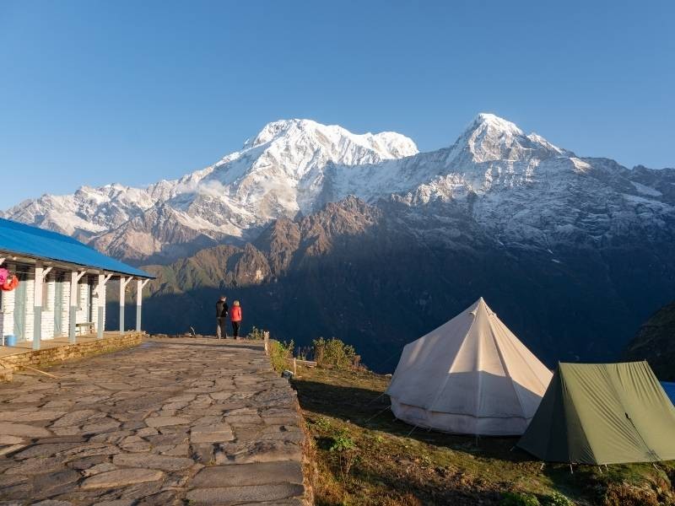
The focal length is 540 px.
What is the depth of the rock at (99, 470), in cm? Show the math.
Opposite edges: (84, 473), (114, 465)
Real span ≈ 28.9 cm
Span in pixels = sqrt((114 - 84)^2 + (473 - 465)^2) = 31 px
Distance = focal length * real span / span in pixels = 540 * 28.9 / 31 = 503.4 cm
